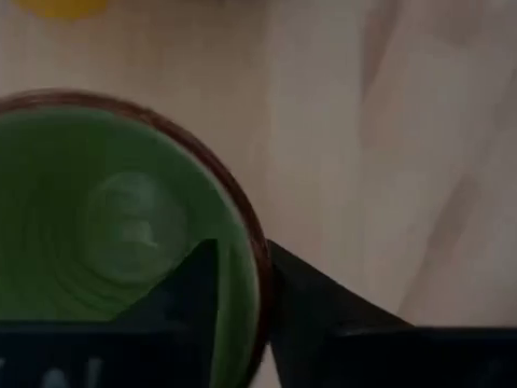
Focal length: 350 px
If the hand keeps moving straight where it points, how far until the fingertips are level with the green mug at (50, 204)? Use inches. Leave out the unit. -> 1.3
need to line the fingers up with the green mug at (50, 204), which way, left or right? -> left
